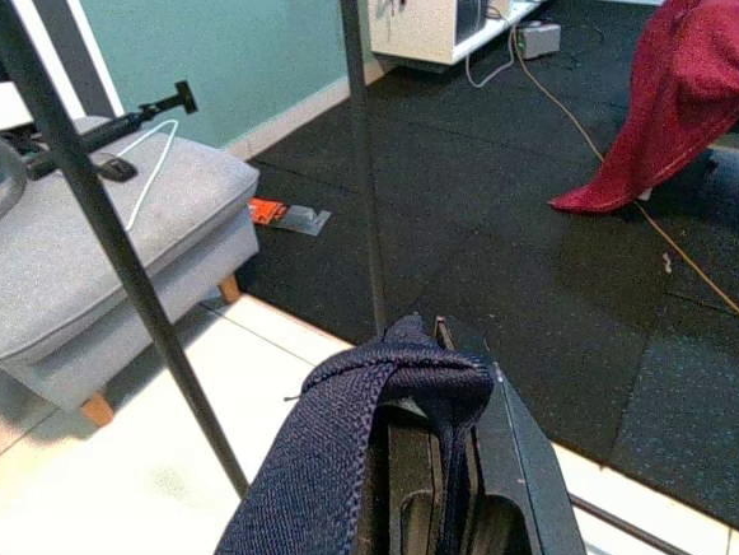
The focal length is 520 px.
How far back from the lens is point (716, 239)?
43 inches
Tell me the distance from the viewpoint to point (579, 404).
33 inches
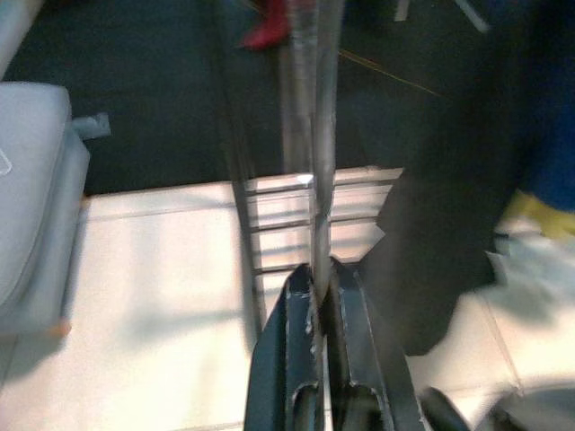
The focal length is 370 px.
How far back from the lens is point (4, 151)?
25 inches
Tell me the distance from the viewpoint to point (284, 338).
3 inches
